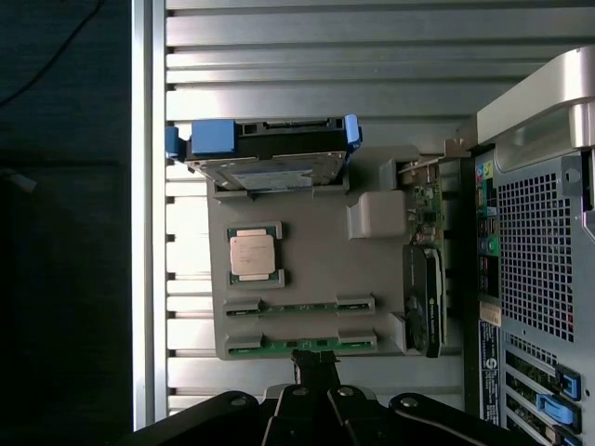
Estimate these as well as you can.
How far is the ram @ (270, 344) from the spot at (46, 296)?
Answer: 123 centimeters.
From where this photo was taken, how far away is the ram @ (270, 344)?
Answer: 36 centimeters.
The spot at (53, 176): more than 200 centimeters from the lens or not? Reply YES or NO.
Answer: NO.
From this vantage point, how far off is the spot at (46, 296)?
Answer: 126 centimeters.
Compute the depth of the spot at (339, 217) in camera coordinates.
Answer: 37 centimeters.
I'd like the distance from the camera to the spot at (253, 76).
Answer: 39 centimeters.
